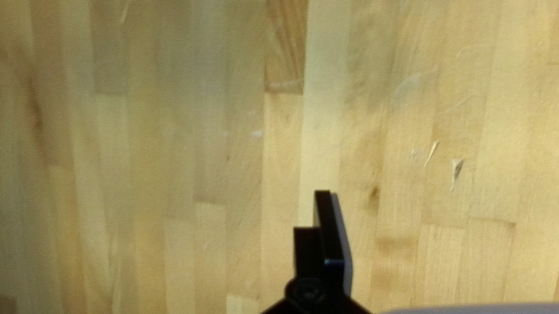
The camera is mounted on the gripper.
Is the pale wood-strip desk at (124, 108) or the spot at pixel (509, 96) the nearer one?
The closer one is the spot at pixel (509, 96).
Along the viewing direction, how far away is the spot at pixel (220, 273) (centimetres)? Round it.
36 cm from the camera.
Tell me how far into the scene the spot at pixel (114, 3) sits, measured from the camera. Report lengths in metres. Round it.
I'd say 0.34 m.
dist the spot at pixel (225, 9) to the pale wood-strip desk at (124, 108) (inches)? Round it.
Straight line: 4 in.
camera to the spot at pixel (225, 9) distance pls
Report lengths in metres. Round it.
The camera is 0.31 m from the spot at pixel (225, 9).
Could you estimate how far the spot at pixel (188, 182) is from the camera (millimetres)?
I'd estimate 348 mm.
